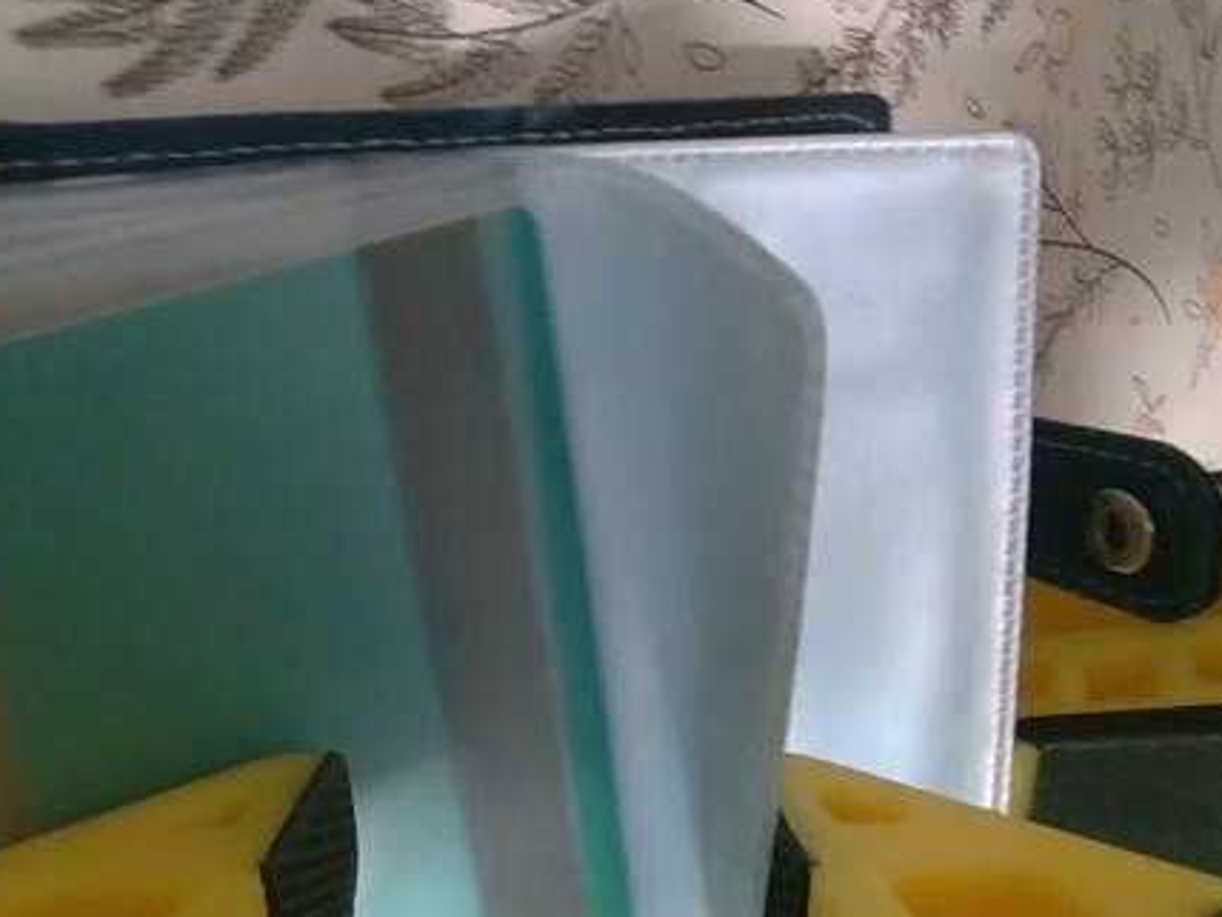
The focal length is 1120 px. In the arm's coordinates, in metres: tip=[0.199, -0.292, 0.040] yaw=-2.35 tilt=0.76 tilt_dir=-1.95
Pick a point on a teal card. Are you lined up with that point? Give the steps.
Teal card: pixel (169, 567)
Going straight down, the gripper lands at: (438, 741)
Gap right in the image ≈ -0.023 m
Gap up in the image ≈ 0.022 m
Image right, in the arm's axes = (cos(yaw), sin(yaw)) = (cos(-2.35), sin(-2.35)) = (-0.703, -0.711)
Image up, in the arm's axes = (-sin(yaw), cos(yaw)) = (0.711, -0.703)
Move = gap right * image right + gap up * image up = -0.023 * (-0.703, -0.711) + 0.022 * (0.711, -0.703) = (0.032, 0.001) m
Target = tip + move = (0.199, -0.292) + (0.032, 0.001) = (0.231, -0.291) m
Distance to move = sqrt(0.032^2 + 0.001^2) = 0.032 m
Lined up (within 0.02 m)? 0.032 >= 0.02, so no
